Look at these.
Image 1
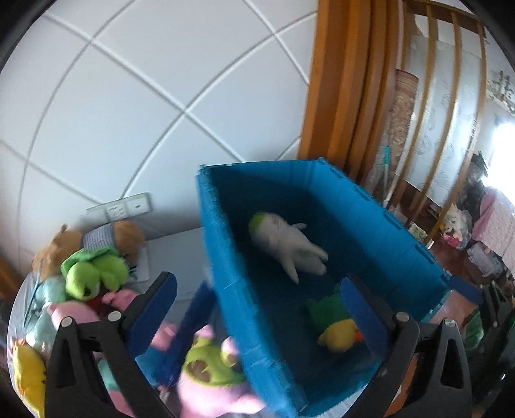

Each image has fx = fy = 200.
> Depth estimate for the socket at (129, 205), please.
about 59.1 cm
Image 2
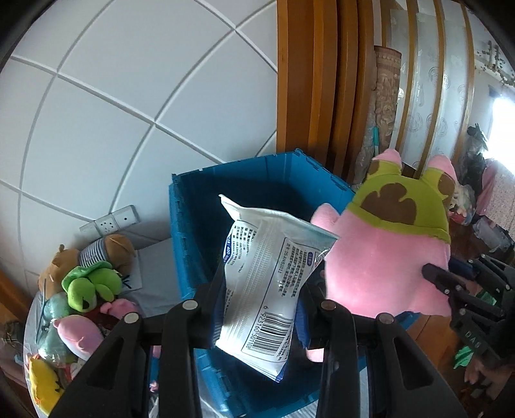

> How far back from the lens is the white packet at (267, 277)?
about 9.2 cm
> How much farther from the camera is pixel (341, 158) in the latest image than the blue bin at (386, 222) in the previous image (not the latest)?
43.6 cm
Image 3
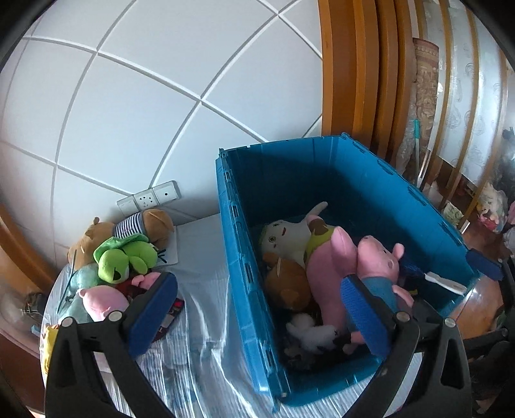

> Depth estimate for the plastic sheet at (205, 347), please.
about 41.0 cm
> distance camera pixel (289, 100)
about 62.7 cm
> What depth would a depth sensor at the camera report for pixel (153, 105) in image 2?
about 47.5 cm
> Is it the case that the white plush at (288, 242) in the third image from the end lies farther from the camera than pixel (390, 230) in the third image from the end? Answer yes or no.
yes
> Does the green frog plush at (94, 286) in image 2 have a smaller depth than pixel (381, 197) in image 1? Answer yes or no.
yes
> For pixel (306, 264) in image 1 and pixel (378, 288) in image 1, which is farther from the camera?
pixel (306, 264) in image 1
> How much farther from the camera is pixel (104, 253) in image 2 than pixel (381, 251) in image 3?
22.4 cm
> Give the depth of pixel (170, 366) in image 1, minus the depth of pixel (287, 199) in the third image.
-36.3 cm
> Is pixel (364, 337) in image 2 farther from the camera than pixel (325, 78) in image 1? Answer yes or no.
no
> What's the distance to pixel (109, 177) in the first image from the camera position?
about 50.7 cm
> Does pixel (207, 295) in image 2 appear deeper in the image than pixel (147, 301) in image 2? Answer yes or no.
no
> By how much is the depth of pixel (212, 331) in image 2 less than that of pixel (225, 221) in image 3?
26.3 cm
